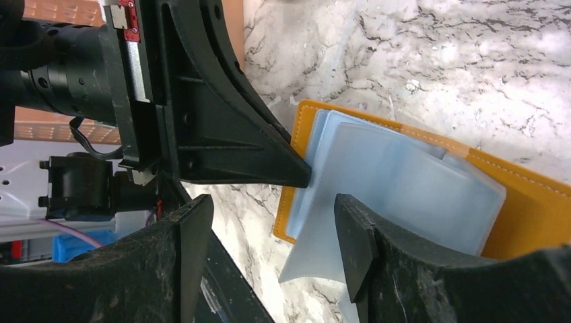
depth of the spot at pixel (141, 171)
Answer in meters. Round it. 0.16 meters
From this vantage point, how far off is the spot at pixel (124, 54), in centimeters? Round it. 13 centimeters
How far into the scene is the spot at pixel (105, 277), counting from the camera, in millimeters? 59 millimeters
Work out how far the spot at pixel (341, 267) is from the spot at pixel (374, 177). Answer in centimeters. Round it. 6 centimeters
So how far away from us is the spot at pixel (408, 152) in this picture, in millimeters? 148 millimeters
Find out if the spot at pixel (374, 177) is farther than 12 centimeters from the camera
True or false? True
